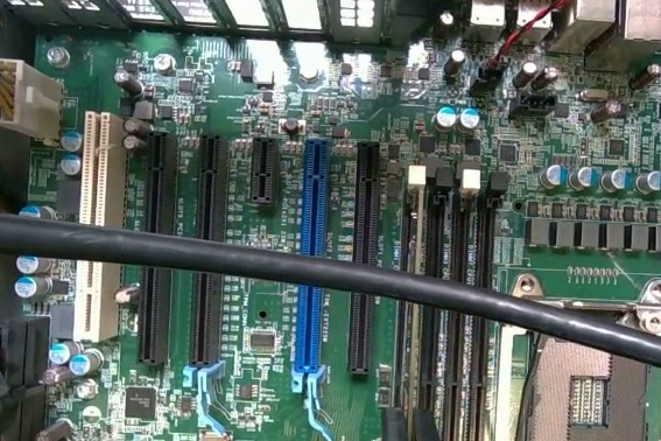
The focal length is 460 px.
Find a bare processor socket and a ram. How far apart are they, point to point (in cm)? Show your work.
Bare processor socket: pixel (595, 396), depth ≈ 19.0 cm
Ram: pixel (406, 315), depth ≈ 18.8 cm
Gap across the image ≈ 8.6 cm
Depth gap = 19.0 - 18.8 = 0.2 cm
Straight-line distance = √(gap across the image² + depth gap²) = √(8.6² + 0.2²) = 8.6 cm
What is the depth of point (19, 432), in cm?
16.8
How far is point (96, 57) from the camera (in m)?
0.184
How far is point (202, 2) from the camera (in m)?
0.167
